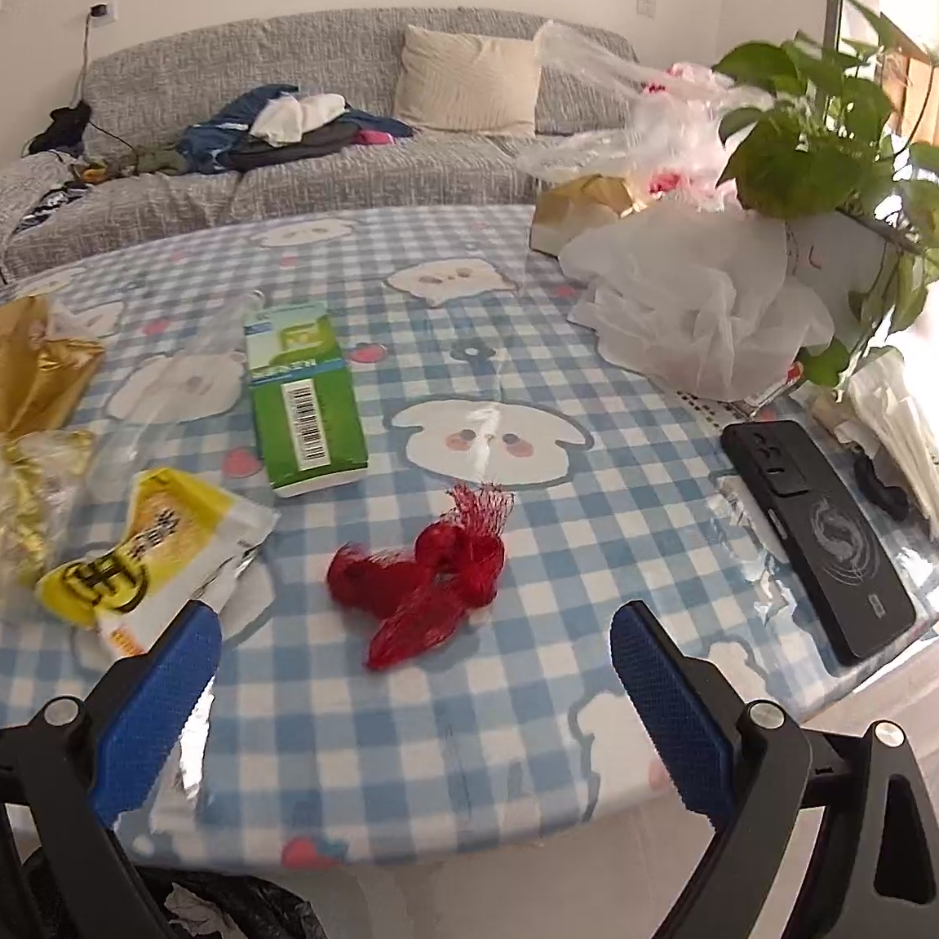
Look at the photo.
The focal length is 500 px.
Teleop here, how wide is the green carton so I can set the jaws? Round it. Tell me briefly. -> Close to 5 centimetres.
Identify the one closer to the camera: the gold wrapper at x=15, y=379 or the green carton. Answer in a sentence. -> The green carton is the nearer one.
